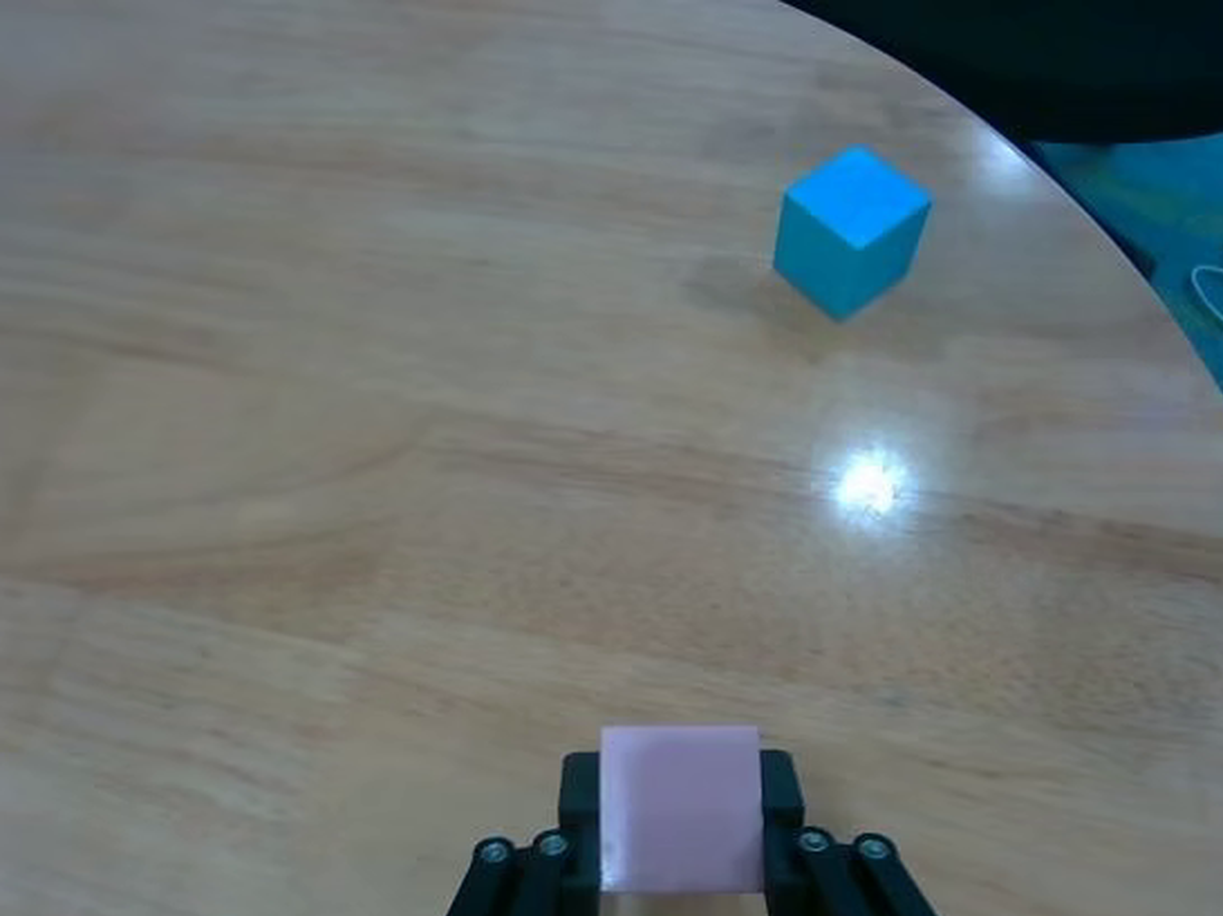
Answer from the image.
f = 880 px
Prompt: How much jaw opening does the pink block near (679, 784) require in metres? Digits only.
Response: 0.029

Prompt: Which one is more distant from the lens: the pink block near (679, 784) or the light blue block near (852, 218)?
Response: light blue block

